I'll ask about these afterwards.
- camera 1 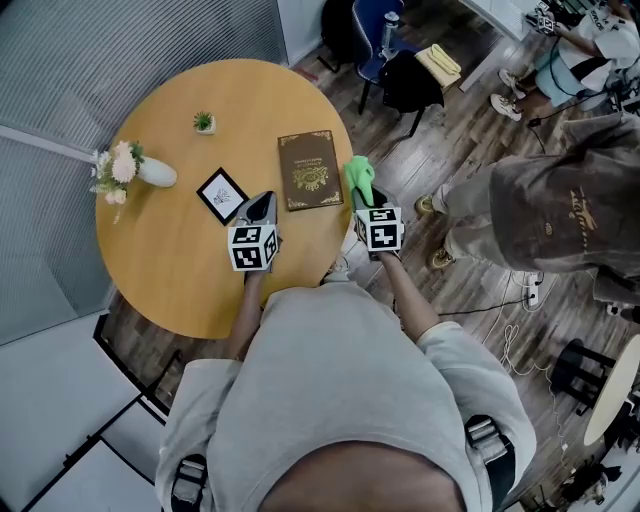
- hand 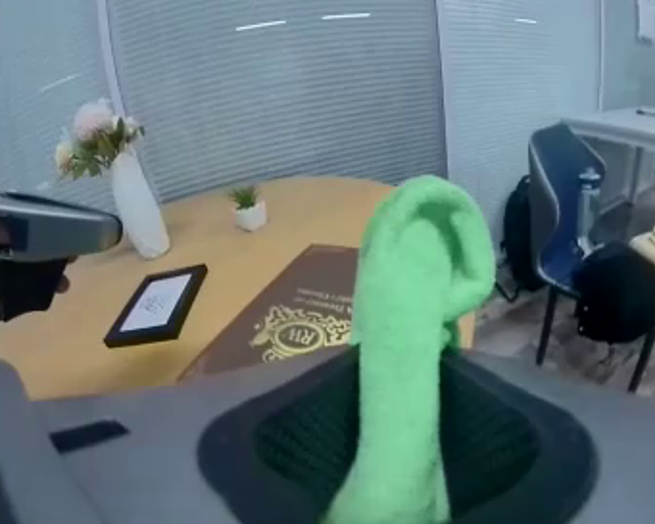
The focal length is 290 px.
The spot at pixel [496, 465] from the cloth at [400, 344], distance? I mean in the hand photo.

Best guess: 4.7 cm.

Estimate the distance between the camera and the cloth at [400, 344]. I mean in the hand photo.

It's 9.6 cm away.

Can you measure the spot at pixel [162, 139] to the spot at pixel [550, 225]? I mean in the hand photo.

About 115.3 cm, straight-line.

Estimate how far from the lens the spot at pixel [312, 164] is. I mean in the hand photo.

96.6 cm, roughly.

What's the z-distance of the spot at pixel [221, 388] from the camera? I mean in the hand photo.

Somewhere near 8.2 cm.

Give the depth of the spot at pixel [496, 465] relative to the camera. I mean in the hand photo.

I'd estimate 6.8 cm.

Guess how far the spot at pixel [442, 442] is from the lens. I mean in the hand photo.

I'd estimate 10.0 cm.

